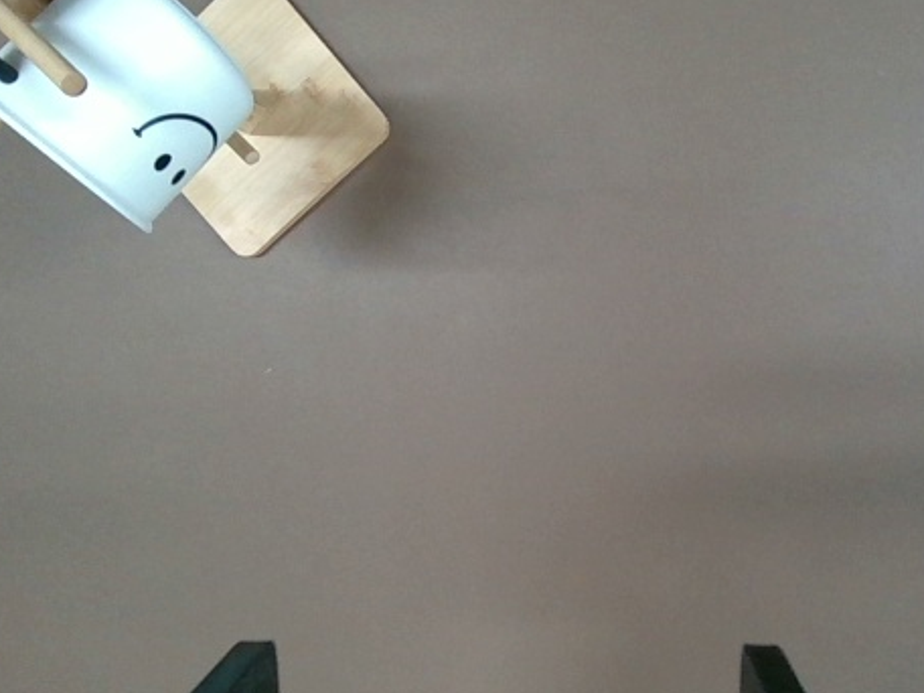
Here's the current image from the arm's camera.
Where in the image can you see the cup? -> (118, 86)
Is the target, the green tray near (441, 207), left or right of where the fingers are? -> I can't see the green tray here.
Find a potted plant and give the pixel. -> I don't see any potted plant in this image.
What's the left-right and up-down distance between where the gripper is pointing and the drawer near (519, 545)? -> I can't see the drawer here.
